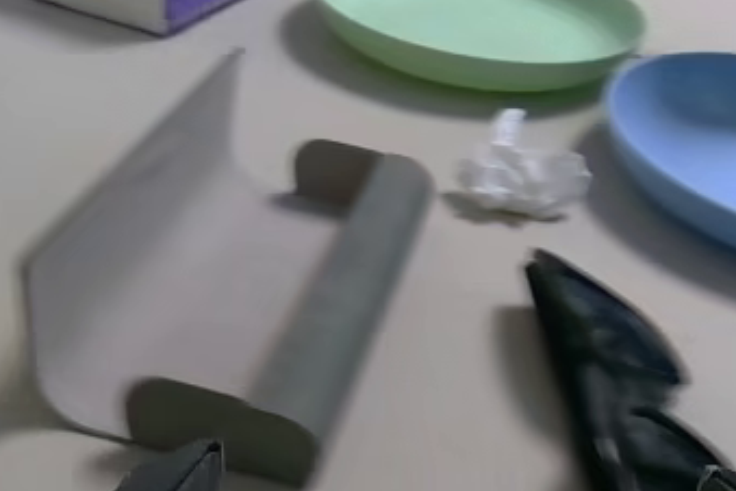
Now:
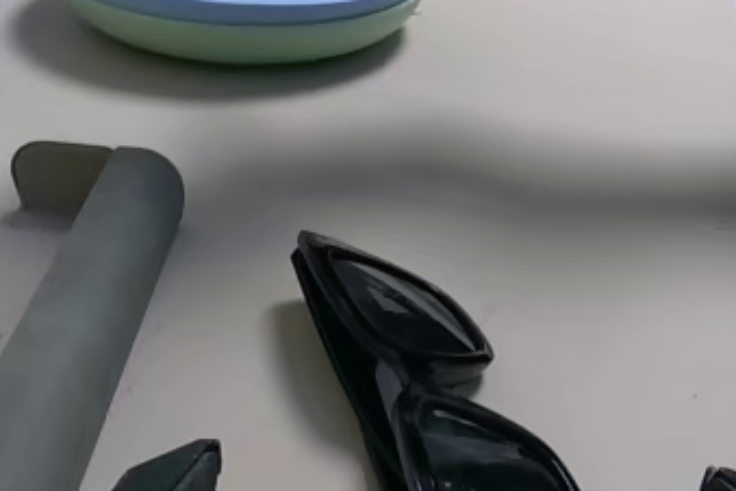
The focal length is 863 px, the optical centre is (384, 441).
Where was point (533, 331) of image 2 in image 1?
[723, 364]
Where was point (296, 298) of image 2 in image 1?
[524, 304]
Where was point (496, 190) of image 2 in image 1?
[700, 233]
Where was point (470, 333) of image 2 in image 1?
[670, 358]
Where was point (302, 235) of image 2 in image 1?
[538, 252]
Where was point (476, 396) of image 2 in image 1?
[674, 411]
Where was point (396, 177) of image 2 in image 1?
[611, 209]
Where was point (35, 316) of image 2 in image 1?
[322, 286]
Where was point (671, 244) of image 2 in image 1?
out of view
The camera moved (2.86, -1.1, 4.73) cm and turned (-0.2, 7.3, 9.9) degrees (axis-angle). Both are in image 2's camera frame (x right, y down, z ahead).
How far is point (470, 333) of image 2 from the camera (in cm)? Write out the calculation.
Same point in image 1: (670, 358)
Lens distortion: small
Without the rotation = (670, 358) rotated by (0.2, -7.3, -9.9) degrees = (535, 321)
Disparity in x = 535 − 470 = 65 px
Pixels from centre = 535 − 384 = 151 px
Depth = (focal length × move right − pixels from centre × move ahead) / disparity = (863 × 2.86 − 151 × 4.73) / 65 = (2468.18 − 714.23) / 65 = 1753.95 / 65 = 27.0 cm
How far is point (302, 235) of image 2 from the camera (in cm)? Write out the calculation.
Same point in image 1: (538, 252)
Lens distortion: small
Without the rotation = (538, 252) rotated by (0.2, -7.3, -9.9) degrees = (393, 237)
Disparity in x = 393 − 302 = 91 px
Pixels from centre = 393 − 384 = 9 px
Depth = (focal length × move right − pixels from centre × move ahead) / disparity = (863 × 2.86 − 9 × 4.73) / 91 = (2468.18 − 42.57) / 91 = 2425.61 / 91 = 26.7 cm
